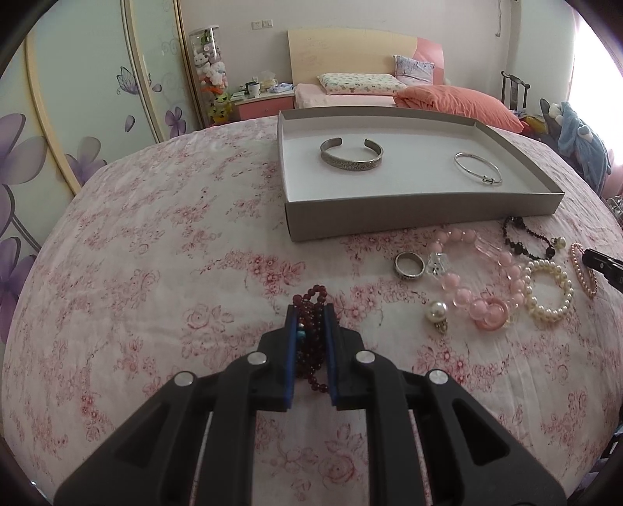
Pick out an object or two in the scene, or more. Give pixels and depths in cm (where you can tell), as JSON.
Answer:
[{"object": "thin silver bangle", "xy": [478, 168]}, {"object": "wardrobe", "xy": [58, 136]}, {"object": "black bead bracelet", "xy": [526, 238]}, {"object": "silver ring", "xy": [410, 265]}, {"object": "wide silver cuff", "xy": [351, 154], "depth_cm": 24.3}, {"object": "single pearl charm", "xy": [437, 312], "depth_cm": 11.9}]

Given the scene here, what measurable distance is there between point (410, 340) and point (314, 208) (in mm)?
95

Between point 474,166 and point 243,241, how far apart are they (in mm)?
278

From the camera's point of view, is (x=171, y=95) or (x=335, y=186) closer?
(x=335, y=186)

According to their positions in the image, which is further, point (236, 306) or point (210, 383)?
point (236, 306)

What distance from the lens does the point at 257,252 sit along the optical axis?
163 mm

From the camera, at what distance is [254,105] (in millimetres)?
1556

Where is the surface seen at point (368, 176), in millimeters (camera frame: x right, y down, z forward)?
(55, -74, 214)

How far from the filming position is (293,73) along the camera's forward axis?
1.595 m

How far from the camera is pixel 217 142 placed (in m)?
0.302

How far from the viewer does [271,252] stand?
0.533ft

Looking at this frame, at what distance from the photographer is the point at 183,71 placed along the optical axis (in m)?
1.320

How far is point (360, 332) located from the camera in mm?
123

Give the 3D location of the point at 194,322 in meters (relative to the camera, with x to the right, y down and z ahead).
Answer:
(-0.071, 0.042, 0.130)

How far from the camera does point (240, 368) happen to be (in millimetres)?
70

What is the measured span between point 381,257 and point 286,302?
6.8cm

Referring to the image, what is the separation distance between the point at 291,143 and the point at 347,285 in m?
0.202

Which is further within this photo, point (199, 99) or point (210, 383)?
point (199, 99)
